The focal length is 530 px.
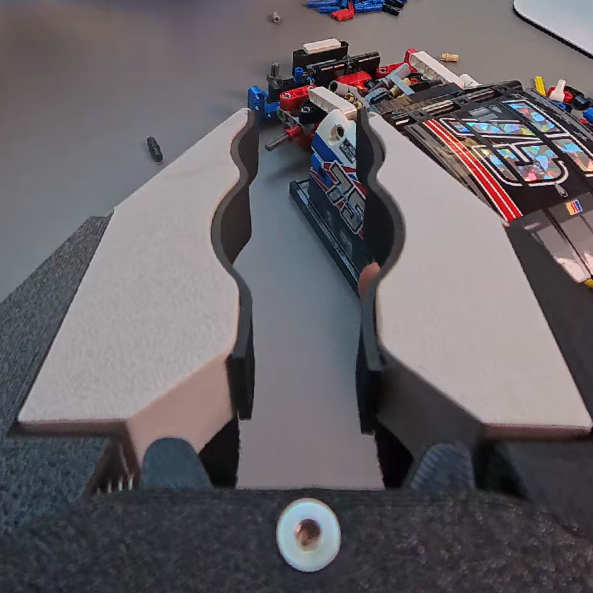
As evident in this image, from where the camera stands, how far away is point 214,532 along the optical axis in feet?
0.187

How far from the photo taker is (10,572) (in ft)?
0.182

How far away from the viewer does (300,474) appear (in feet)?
0.669

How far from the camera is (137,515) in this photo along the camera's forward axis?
0.058m

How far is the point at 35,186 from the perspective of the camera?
0.269m

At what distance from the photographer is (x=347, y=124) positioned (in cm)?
23.4

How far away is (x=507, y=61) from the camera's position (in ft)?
1.156

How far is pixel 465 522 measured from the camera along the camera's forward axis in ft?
0.187

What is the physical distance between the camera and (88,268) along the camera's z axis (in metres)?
0.087
